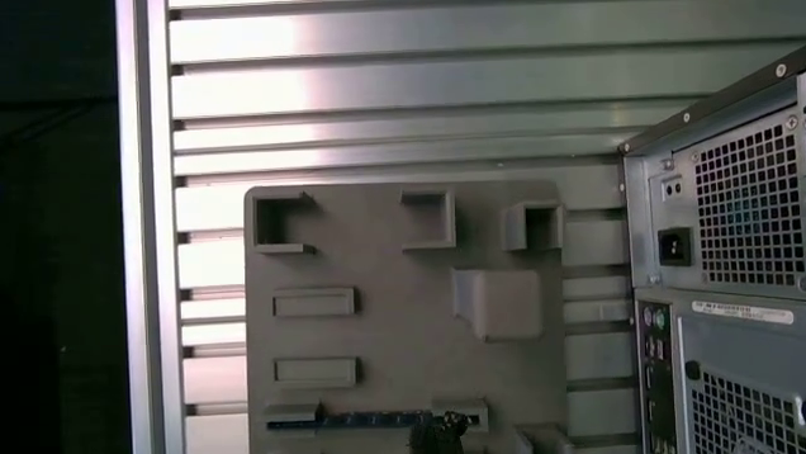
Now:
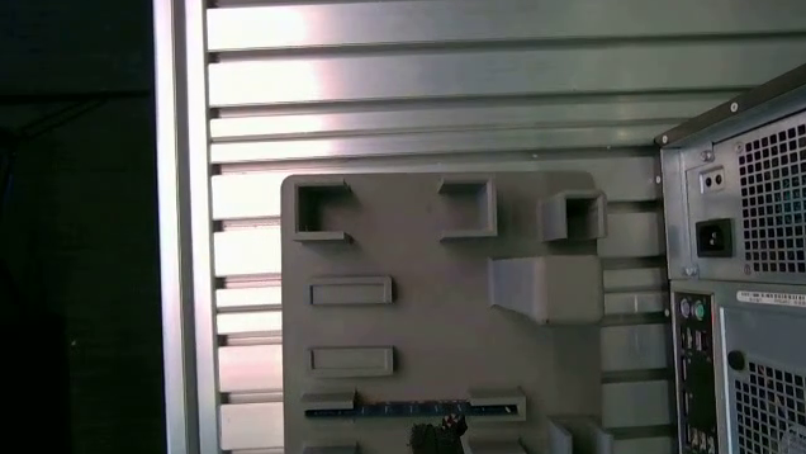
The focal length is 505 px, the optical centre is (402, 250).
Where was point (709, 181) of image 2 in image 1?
[669, 190]
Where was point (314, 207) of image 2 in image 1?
[278, 219]
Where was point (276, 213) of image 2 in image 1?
[241, 225]
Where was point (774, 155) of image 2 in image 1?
[726, 165]
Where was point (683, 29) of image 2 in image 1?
[646, 37]
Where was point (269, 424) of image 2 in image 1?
[235, 435]
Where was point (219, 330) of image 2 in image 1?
[185, 342]
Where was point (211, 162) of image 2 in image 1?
[175, 175]
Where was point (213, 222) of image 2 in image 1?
[178, 234]
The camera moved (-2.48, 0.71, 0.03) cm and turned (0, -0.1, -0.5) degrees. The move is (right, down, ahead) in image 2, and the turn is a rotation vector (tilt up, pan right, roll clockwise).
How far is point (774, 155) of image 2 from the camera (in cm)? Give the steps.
Match in image 1: (726, 165)
Lens distortion: small
Without the rotation = (726, 165) rotated by (0, 0.1, 0.5) degrees = (728, 168)
Disparity in x = 728 − 774 = -46 px
Pixels from centre = 728 − 402 = 326 px
Depth = (focal length × move right − pixels from centre × move ahead) / disparity = (505 × (-2.48) − 326 × 0.03) / (-46) = (-1252.4 − 9.78) / (-46) = -1262.18 / (-46) = 27.4 cm
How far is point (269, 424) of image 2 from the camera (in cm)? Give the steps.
Match in image 1: (235, 435)
Lens distortion: small
Without the rotation = (235, 435) rotated by (0, 0.1, 0.5) degrees = (234, 433)
Disparity in x = 234 − 269 = -35 px
Pixels from centre = 234 − 402 = -168 px
Depth = (focal length × move right − pixels from centre × move ahead) / disparity = (505 × (-2.48) − (-168) × 0.03) / (-35) = (-1252.4 − (-5.04)) / (-35) = -1247.36 / (-35) = 35.6 cm
